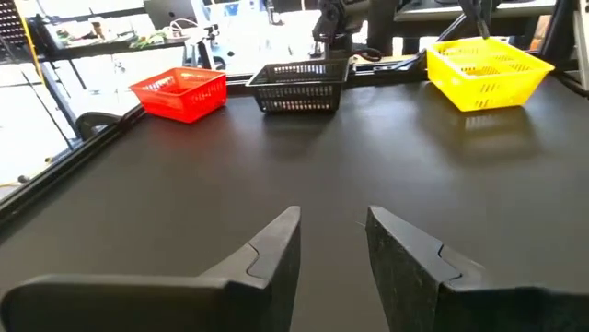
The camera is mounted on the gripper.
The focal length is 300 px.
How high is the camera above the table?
The camera is at 0.203m.
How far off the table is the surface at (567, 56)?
It's 0.026m up.
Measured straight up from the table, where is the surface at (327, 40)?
Its height is 0.077m.
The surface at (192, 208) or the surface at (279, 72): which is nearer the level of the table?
It's the surface at (192, 208).
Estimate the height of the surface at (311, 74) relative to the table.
It's 0.023m up.
